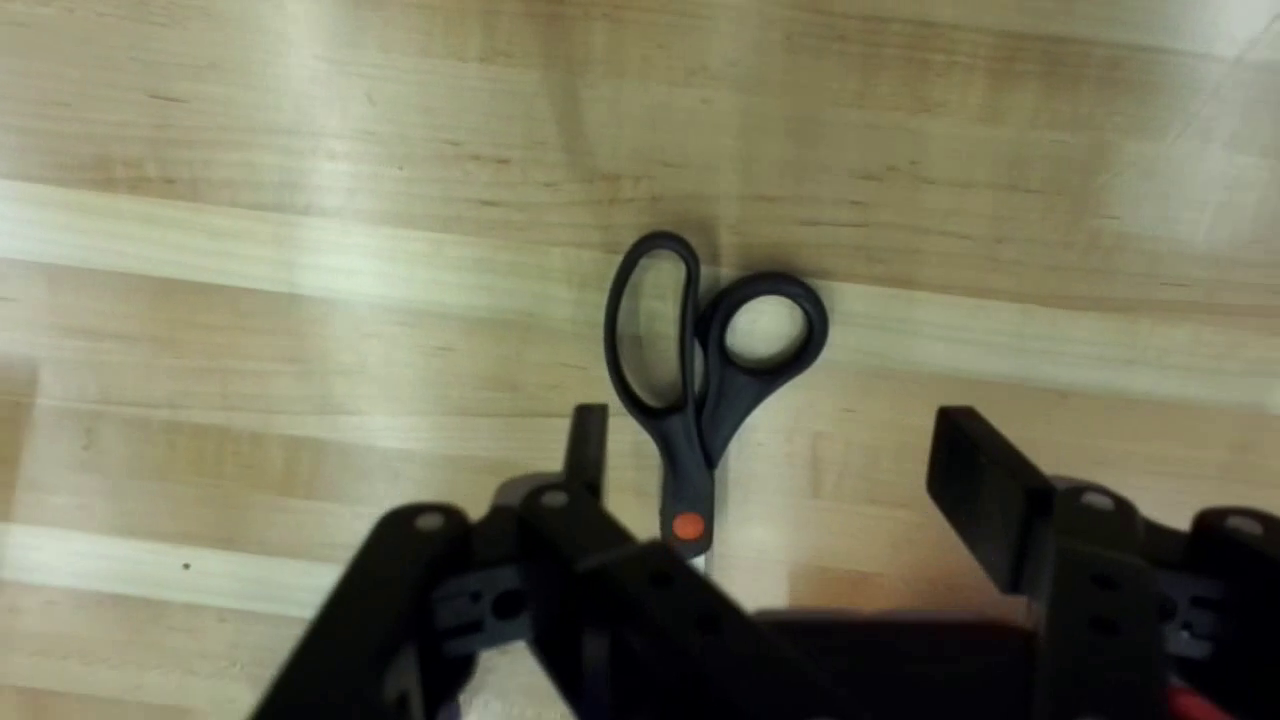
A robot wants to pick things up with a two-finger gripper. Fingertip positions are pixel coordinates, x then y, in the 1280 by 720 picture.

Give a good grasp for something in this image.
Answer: [[570, 320], [787, 419]]

